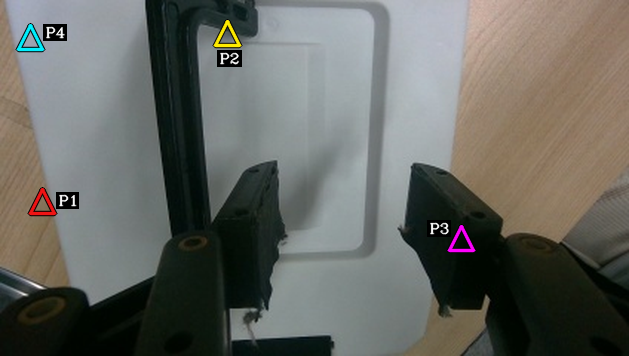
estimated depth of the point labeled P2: 5 inches
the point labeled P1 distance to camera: 6 inches
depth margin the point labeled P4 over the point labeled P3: 2 inches
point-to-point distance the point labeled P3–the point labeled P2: 4 inches
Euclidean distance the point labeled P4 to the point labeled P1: 3 inches
